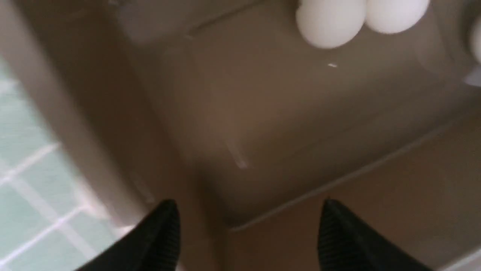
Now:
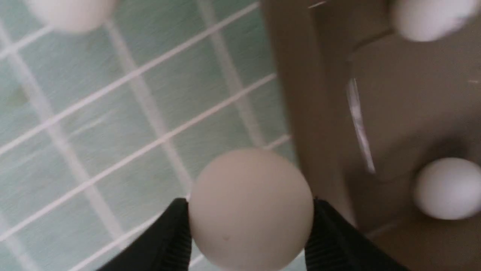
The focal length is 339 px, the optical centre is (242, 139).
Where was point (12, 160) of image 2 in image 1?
out of view
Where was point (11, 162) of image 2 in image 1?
out of view
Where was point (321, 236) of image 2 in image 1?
on the gripper
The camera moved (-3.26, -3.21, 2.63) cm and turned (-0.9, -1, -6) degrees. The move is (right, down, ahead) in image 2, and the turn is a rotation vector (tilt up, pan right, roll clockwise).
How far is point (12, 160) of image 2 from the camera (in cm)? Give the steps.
Match in image 1: out of view, so can't triangulate
Depth ≈ 17.2 cm
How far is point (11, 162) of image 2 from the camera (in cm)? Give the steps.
Match in image 1: out of view, so can't triangulate
Depth ≈ 17.2 cm
